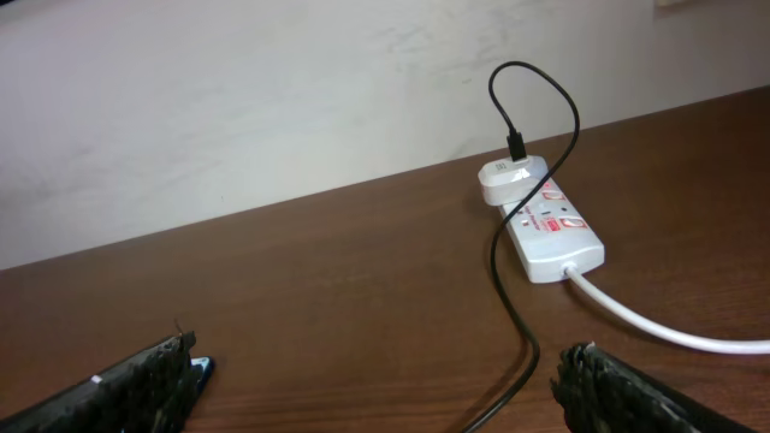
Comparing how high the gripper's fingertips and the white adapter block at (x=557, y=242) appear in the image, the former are lower.
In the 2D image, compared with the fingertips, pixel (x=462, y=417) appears lower.
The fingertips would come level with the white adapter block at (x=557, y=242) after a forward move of 23.0 centimeters.
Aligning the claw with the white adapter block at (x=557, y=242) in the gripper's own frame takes 15.2 centimeters to the right and 9.1 centimeters down.
